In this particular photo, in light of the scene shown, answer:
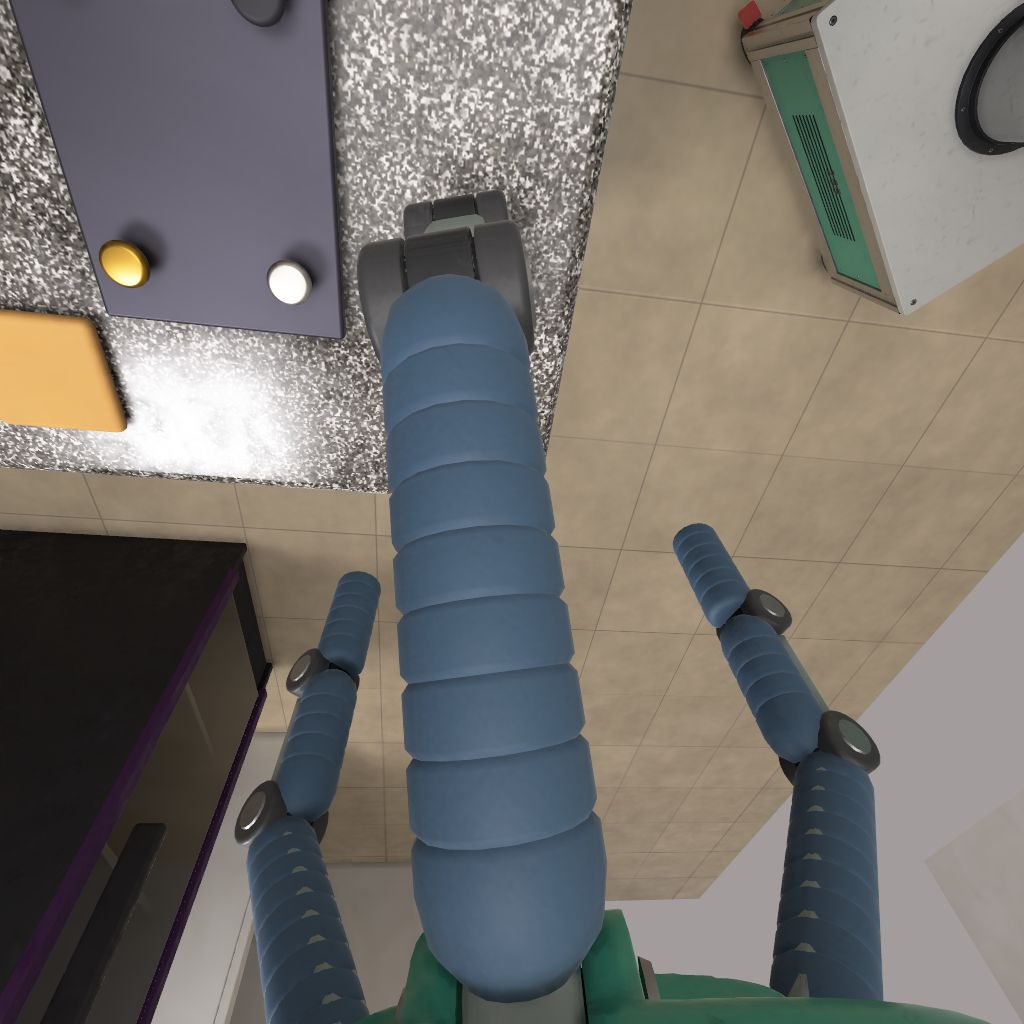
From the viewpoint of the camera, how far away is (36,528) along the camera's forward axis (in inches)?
62.25

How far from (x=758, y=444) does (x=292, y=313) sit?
4.851 ft

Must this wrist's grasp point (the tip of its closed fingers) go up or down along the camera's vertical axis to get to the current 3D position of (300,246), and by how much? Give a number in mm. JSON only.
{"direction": "up", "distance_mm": 164}

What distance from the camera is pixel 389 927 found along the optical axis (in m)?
2.88

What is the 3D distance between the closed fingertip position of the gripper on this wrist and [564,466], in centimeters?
140.3

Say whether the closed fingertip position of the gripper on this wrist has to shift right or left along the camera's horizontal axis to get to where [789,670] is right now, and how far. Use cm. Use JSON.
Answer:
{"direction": "right", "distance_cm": 7.4}

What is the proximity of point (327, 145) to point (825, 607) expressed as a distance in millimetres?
2212

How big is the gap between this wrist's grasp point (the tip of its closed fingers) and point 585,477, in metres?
1.44

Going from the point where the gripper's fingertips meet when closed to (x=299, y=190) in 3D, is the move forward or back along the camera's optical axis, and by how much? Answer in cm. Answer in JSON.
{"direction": "forward", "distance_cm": 15.4}

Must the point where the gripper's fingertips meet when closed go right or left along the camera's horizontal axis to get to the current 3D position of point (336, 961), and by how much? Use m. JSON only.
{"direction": "left", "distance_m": 0.032}

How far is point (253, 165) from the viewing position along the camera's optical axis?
12.61 inches

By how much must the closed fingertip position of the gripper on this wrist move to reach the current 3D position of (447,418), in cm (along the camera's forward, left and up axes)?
(-12.9, 0.5, -0.2)

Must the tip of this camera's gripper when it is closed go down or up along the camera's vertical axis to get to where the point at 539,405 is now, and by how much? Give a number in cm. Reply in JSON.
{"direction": "up", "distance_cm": 7.8}

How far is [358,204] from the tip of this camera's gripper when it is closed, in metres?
0.28

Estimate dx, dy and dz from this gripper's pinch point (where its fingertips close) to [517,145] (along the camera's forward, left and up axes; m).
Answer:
(0.158, -0.004, 0.221)

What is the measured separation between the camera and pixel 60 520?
1.57 meters

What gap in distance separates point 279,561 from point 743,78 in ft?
5.63

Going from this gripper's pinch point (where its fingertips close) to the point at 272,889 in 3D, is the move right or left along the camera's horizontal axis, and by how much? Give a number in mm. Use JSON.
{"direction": "left", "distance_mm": 50}

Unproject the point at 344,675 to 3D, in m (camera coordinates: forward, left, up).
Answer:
(0.161, 0.051, -0.050)

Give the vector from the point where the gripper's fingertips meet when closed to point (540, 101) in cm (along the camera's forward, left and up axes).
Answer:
(14.6, -1.8, 23.9)
